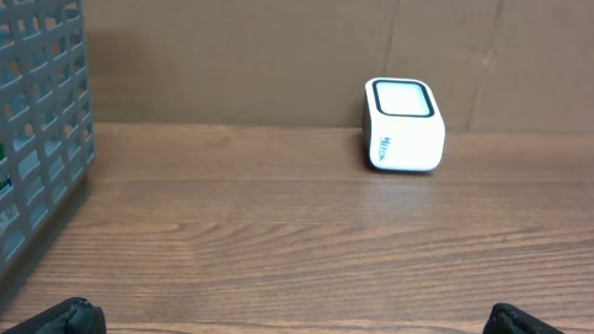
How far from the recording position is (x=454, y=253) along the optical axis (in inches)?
14.76

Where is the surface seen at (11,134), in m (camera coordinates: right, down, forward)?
(-0.192, -0.022, 0.263)

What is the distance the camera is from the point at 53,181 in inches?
12.98

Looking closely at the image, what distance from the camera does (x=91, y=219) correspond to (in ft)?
1.285

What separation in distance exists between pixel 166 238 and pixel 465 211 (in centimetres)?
31.3

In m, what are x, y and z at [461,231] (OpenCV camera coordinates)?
(0.166, 0.065, 0.405)

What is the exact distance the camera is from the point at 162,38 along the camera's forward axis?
566 millimetres

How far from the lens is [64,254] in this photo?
1.130 ft

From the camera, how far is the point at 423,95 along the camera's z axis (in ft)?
1.740

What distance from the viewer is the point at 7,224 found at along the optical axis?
269 mm

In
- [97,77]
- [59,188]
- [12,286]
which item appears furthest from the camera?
[97,77]

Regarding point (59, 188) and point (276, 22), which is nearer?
point (59, 188)

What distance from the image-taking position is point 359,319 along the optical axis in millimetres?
300

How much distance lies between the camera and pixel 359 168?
0.511 meters

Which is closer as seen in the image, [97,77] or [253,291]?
[253,291]

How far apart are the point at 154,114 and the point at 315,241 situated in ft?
1.204

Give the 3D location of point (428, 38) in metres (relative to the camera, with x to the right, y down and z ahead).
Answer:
(0.187, -0.182, 0.577)

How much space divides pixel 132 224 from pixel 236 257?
0.385 feet

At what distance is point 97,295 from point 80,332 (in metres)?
0.252

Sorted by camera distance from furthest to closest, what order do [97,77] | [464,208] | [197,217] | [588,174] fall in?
[97,77] → [588,174] → [464,208] → [197,217]

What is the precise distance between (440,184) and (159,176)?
0.338 meters

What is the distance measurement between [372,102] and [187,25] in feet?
0.909

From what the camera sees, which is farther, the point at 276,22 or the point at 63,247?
the point at 276,22
